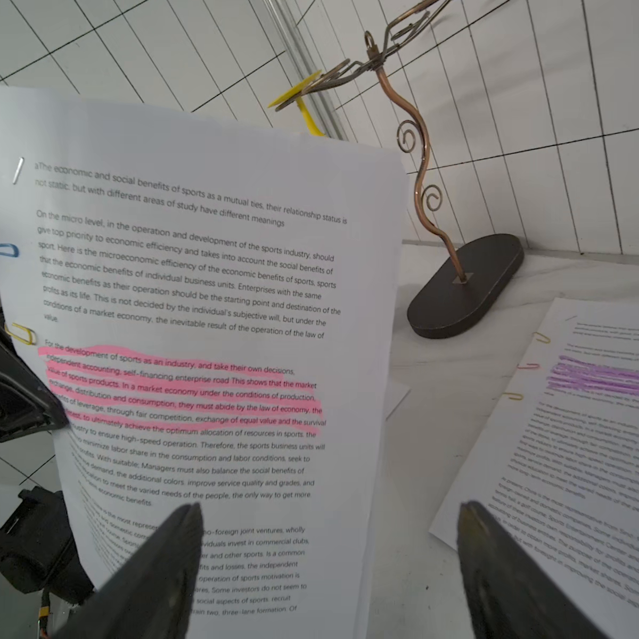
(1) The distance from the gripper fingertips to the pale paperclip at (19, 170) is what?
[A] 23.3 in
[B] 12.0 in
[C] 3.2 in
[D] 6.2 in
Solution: D
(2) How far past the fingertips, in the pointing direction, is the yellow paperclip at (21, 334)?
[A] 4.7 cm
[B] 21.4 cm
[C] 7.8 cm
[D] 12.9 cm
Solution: C
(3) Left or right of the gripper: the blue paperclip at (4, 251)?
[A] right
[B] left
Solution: B
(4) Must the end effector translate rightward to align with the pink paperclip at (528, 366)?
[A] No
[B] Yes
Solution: B
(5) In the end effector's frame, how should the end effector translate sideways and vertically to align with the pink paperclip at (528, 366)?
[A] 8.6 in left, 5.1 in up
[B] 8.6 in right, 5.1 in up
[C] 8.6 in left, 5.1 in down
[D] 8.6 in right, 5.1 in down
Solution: D
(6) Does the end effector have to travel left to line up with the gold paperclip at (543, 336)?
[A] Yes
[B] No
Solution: B
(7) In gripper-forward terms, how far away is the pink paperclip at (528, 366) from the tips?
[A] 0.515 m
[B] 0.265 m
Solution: B
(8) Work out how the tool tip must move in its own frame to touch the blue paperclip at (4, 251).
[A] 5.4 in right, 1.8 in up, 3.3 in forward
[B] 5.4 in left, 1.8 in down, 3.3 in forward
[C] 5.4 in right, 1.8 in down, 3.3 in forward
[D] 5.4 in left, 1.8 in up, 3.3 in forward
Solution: D
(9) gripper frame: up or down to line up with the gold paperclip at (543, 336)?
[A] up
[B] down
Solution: B
